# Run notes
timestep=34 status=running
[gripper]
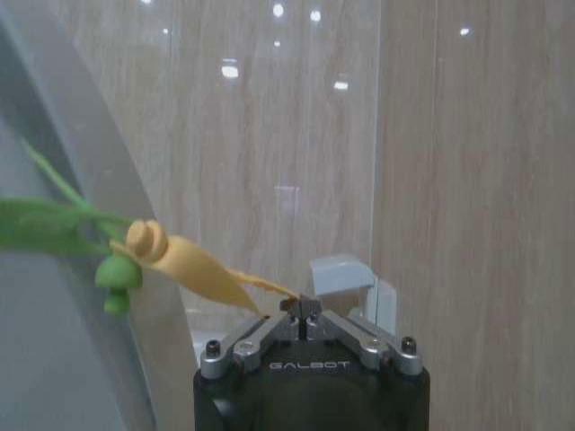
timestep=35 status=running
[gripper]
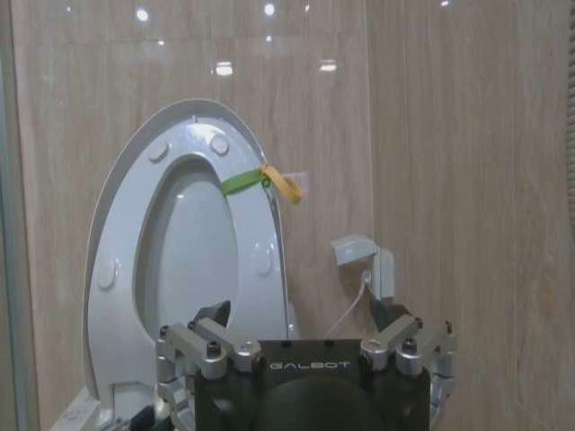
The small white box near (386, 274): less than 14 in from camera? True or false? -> false
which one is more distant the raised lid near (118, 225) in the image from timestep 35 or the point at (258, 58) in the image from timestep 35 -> The point at (258, 58) in the image from timestep 35, I'd say.
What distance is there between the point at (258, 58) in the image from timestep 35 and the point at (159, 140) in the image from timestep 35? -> Straight line: 16.2 in.
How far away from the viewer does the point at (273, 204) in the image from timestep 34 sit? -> 24.4 in or so.
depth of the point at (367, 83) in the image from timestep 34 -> Approximately 24.3 in.
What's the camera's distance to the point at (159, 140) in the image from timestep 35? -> Estimated at 24.5 in.
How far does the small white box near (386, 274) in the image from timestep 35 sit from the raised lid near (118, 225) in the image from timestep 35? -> Around 25.8 in, point to point.
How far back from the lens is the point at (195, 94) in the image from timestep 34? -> I'd say 24.0 in.
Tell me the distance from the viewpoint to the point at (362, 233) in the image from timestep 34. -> That's 24.4 in.
